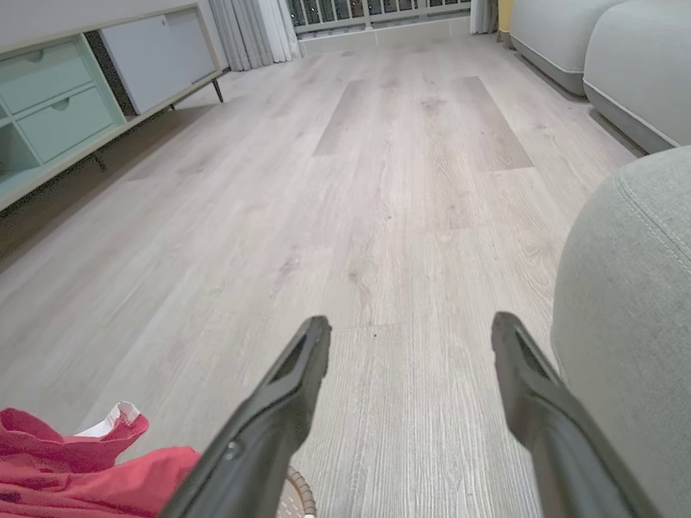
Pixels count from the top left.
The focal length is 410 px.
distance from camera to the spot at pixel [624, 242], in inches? 12.1 in
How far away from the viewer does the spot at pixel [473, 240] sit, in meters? 0.927 m
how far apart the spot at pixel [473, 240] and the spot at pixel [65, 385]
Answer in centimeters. 86.6 cm
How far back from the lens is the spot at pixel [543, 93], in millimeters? 1735 mm
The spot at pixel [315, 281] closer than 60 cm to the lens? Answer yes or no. no
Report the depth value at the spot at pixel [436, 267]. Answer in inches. 34.3 in
